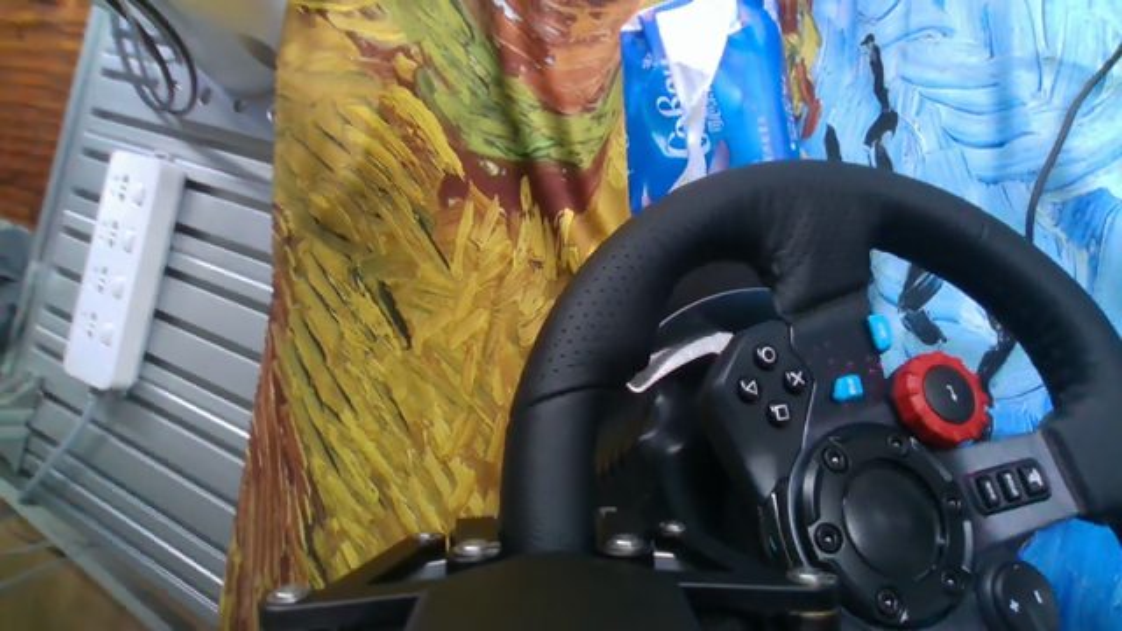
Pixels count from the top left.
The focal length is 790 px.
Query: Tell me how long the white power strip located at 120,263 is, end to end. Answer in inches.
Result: About 7.8 inches
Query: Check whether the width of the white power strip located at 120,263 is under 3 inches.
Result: Yes
